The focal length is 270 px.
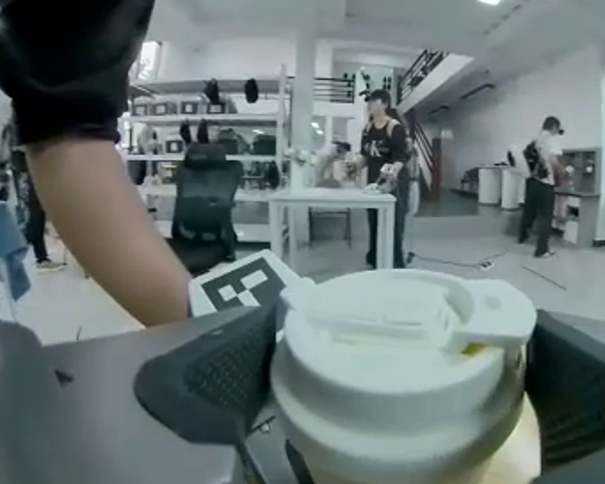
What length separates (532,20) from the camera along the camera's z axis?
150.3cm

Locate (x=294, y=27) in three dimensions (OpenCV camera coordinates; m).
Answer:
(-0.293, -2.651, 2.844)

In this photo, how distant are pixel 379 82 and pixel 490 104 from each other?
2.938 meters

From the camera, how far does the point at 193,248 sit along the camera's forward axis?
195.9cm

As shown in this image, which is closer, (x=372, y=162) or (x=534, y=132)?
(x=372, y=162)

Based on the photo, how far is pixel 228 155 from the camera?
116.31 inches

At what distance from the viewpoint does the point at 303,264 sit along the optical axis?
2.873 meters

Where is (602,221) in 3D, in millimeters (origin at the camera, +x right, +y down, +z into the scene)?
(3554, -27, 1965)

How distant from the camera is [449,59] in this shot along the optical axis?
3398 millimetres

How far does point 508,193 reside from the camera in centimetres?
351.8

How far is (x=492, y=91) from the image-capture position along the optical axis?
3.678m

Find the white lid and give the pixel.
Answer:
[395, 322]

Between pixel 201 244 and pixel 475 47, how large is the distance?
3959 millimetres

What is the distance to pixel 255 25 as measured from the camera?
114.89 inches

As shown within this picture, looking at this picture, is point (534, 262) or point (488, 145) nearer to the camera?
point (534, 262)

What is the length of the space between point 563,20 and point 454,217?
9.819 ft

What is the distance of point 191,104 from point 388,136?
2.304 meters
